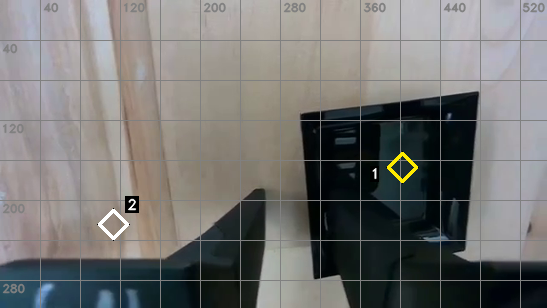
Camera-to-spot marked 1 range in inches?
4.1 inches
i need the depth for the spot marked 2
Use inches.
4.2 inches
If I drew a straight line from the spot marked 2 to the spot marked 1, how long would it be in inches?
4.5 inches
